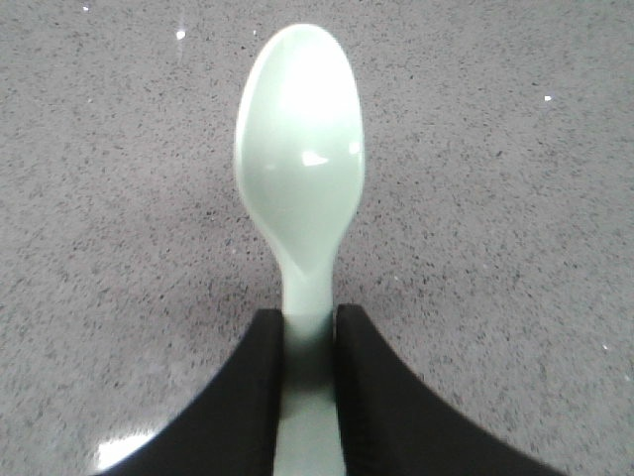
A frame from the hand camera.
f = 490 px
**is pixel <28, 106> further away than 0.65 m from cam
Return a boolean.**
False

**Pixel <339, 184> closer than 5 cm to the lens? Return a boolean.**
False

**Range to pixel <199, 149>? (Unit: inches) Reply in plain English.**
From where the picture was taken, pixel <199, 149> is about 14.3 in away.

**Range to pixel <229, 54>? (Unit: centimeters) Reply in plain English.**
Pixel <229, 54> lies at roughly 38.3 cm from the camera.

